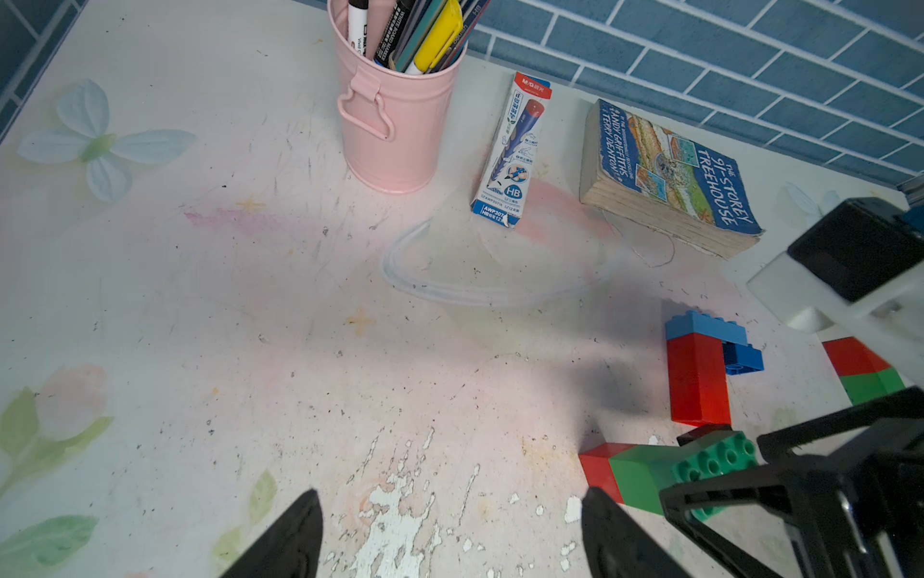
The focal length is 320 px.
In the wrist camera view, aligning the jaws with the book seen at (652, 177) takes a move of 23 centimetres to the right and 5 centimetres up.
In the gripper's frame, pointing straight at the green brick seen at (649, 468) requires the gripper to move down.
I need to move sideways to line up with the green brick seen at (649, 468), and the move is 13 centimetres to the right.
